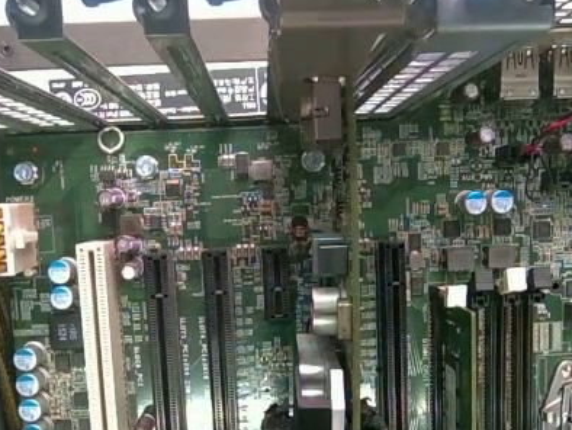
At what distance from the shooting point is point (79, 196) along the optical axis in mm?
201

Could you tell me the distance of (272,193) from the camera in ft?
0.67

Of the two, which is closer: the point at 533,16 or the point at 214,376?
the point at 533,16

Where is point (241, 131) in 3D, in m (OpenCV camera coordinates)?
(-0.015, -0.029, 0.203)

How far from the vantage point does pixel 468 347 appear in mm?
184

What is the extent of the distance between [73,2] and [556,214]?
0.579ft

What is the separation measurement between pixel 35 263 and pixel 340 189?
109 millimetres

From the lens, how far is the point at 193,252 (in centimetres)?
20.3

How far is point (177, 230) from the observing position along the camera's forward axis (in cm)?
20.3

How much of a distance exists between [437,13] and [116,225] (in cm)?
14.1

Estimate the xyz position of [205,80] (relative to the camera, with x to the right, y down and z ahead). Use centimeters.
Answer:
(-1.9, -3.2, 13.8)

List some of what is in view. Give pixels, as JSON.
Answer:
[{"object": "thin green-and-black gpu card", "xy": [323, 392]}]

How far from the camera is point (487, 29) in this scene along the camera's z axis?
97 mm

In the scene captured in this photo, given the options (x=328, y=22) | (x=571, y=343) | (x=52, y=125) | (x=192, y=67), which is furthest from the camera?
(x=571, y=343)

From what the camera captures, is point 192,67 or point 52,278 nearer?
point 192,67

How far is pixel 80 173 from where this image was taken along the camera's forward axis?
20.1cm

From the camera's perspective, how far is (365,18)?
9.6 cm

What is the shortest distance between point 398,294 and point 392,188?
1.49 inches
